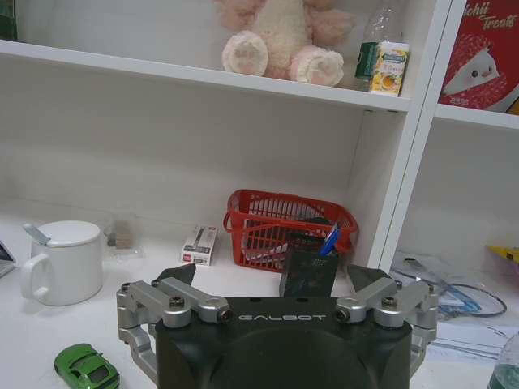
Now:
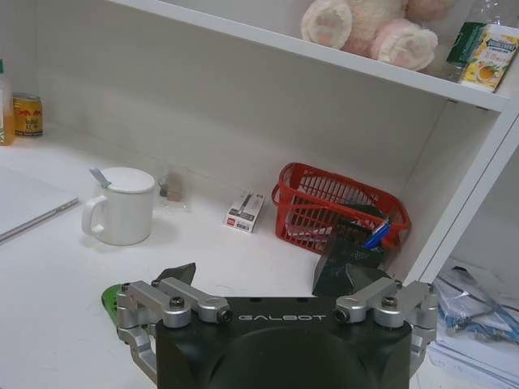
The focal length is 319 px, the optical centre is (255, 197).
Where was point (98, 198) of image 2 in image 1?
[37, 257]
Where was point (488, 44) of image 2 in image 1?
[384, 58]
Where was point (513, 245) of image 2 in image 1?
[448, 229]
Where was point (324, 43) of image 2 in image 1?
[246, 72]
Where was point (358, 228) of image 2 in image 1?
[311, 239]
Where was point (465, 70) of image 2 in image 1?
[372, 82]
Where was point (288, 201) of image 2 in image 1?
[240, 226]
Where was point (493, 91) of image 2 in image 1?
[397, 95]
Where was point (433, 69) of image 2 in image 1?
[345, 84]
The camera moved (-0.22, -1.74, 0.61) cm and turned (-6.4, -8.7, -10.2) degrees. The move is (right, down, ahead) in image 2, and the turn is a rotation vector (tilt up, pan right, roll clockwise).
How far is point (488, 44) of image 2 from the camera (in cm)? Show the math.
Same point in image 1: (384, 58)
Lens distortion: small
With the camera's turn undone = (384, 58) rotated by (6.4, 8.7, 10.2) degrees = (484, 33)
Parallax in y = 33 - 44 = -11 px
Pixels from centre = 33 - 197 = -164 px
Depth = (focal length · move down - pixels from centre · move ahead) / parallax = (319 · (-1.74) - (-164) · 0.61) / (-11) = (-555.06 - (-100.04)) / (-11) = -455.02 / (-11) = 41.4 cm
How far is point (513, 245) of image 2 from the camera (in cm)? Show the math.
Same point in image 1: (448, 229)
Lens distortion: small
With the camera's turn undone = (448, 229) rotated by (6.4, 8.7, 10.2) degrees = (512, 237)
Parallax in y = 237 - 245 = -8 px, too small to triangulate
Estimated depth ≈ 67.4 cm
